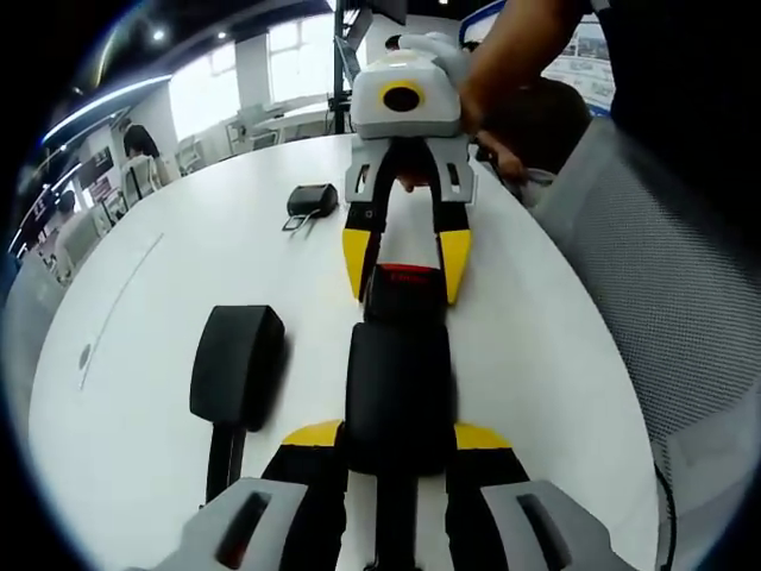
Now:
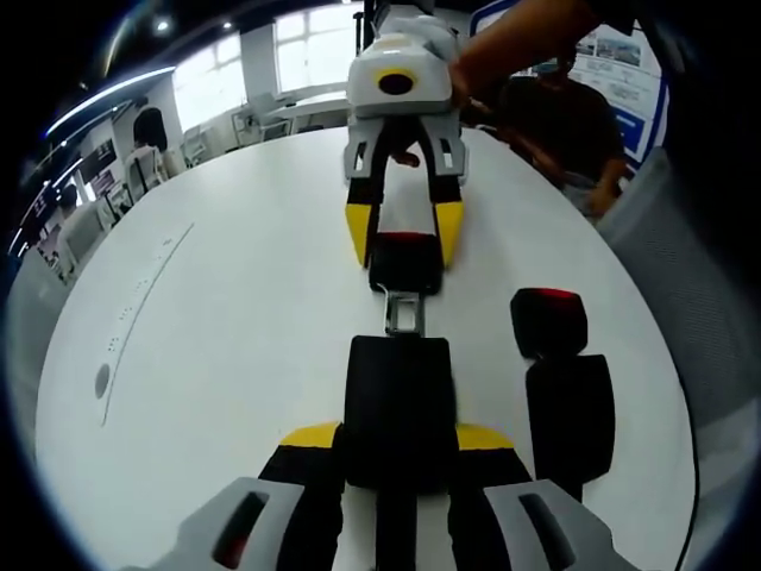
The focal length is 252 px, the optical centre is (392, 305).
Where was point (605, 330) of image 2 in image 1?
[501, 310]
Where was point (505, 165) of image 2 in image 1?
hidden
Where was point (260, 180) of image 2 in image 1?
[221, 192]
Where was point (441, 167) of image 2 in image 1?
moved
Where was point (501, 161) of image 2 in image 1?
hidden
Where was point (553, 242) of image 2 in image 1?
hidden
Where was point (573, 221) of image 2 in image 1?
[500, 207]
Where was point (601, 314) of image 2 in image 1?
[499, 294]
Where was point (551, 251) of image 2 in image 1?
hidden
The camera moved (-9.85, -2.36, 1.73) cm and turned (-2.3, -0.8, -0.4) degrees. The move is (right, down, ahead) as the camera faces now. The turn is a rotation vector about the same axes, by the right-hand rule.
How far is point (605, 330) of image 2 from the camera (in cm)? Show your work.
Same point in image 1: (501, 310)
Lens distortion: too large to triangulate
Depth ≈ 15.7 cm
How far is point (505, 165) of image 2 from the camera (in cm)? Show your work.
Same point in image 1: hidden, so can't triangulate
Depth ≈ 36.1 cm
